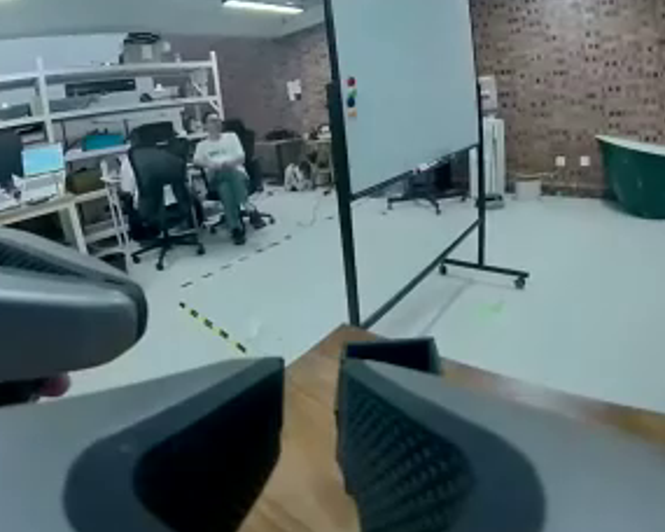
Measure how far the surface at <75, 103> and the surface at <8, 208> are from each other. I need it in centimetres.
The distance is about 258.4 centimetres.
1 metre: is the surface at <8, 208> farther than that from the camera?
yes
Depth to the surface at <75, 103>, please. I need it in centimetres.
Around 359.9 centimetres.
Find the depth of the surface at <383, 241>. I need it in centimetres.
It's 292.5 centimetres away.
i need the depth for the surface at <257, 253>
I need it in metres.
It's about 2.948 metres away.
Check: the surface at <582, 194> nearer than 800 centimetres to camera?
yes
